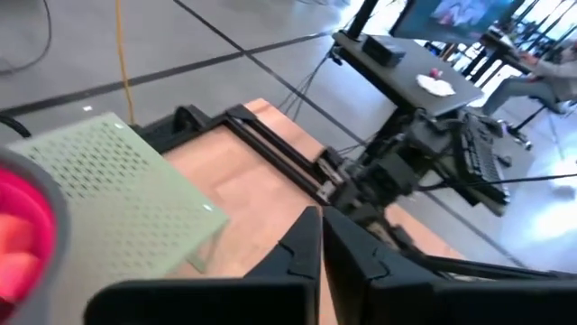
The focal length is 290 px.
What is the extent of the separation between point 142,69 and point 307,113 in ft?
4.30

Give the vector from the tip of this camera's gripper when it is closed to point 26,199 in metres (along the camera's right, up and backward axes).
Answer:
(-0.230, -0.009, -0.131)

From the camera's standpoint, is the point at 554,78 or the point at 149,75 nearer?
the point at 149,75

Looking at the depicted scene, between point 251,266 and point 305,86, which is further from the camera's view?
point 305,86

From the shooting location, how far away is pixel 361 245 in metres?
0.07

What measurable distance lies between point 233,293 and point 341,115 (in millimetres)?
2749

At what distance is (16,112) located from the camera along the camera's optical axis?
4.916 feet

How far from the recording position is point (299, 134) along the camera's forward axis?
80.0 centimetres

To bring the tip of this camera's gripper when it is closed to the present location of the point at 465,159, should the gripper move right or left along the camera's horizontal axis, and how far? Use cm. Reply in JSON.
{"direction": "right", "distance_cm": 51.8}

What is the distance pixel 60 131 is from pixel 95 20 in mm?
2525

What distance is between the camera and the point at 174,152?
601 millimetres

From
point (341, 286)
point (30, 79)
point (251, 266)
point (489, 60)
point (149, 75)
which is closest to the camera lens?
point (341, 286)

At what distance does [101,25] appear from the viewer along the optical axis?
2242 millimetres

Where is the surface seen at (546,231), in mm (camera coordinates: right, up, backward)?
(2307, -594, -2601)

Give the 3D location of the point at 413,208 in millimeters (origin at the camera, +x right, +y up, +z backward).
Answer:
(904, -313, -2146)

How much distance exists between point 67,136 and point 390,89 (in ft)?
2.91

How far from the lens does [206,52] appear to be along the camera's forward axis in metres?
2.55

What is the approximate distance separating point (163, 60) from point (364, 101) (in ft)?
6.39

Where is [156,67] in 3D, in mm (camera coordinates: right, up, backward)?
(-1004, 734, -2168)

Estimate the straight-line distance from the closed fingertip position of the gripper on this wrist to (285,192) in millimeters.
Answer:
539

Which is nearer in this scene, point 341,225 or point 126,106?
point 341,225

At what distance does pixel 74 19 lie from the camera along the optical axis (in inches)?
85.37

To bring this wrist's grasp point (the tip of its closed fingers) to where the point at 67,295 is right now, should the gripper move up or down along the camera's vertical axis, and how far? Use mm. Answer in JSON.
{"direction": "down", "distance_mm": 96}

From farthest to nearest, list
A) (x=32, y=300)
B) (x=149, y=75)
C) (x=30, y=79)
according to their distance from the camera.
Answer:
1. (x=149, y=75)
2. (x=30, y=79)
3. (x=32, y=300)

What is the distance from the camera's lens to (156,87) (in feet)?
6.64

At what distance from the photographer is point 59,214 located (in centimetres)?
22.3

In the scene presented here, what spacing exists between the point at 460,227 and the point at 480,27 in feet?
5.21
